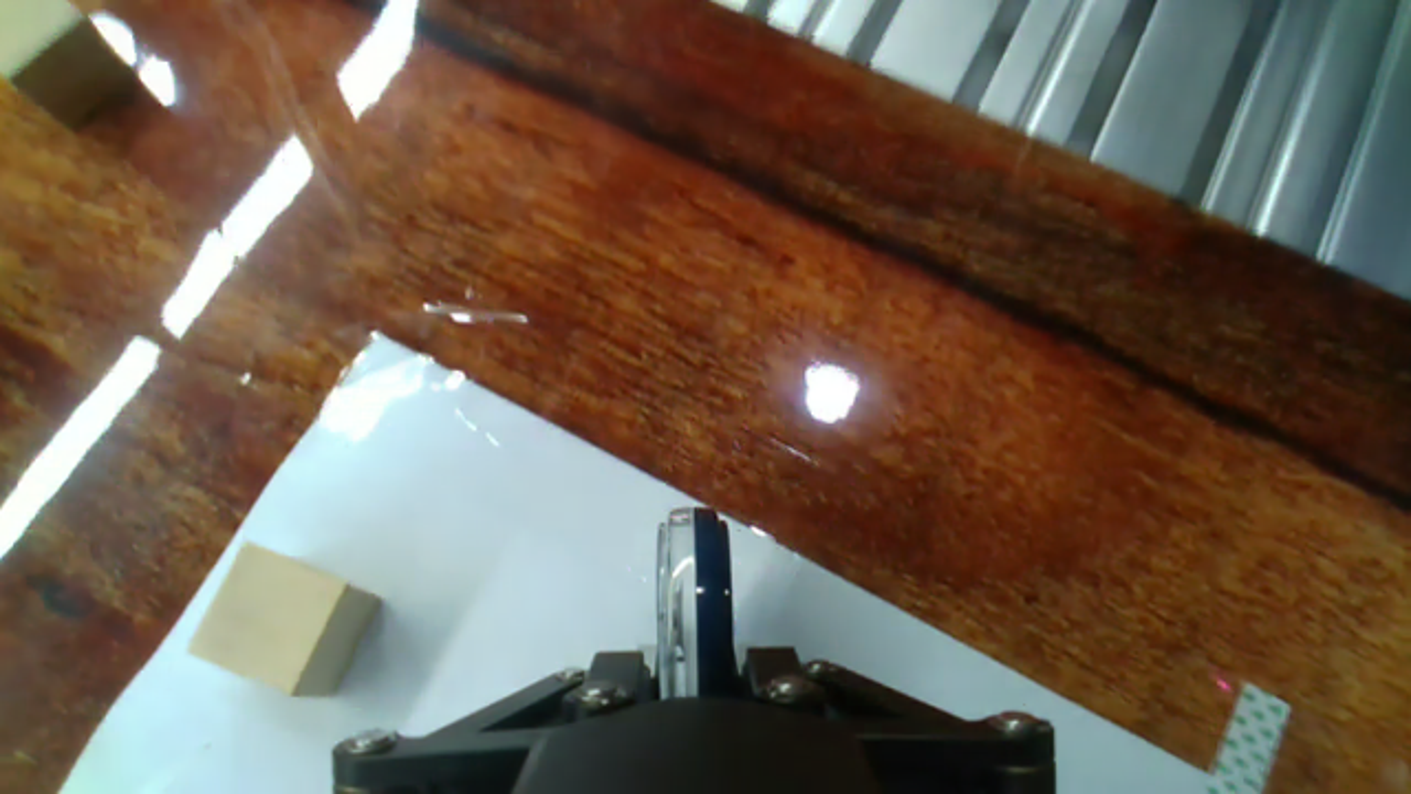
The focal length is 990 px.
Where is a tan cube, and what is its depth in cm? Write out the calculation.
Pixel: (287, 620)
Endpoints: (216, 593), (351, 653)
Span in the image = sqrt((351 - 216)**2 + (653 - 593)**2) = 148 px
Real span ~ 3.8 cm
Distance from the camera = focal length * real span / span in the image = 990 * 3.8 / 148 = 25.4 cm
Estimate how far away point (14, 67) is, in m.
0.304
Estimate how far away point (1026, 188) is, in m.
0.326
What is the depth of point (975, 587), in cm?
28.4
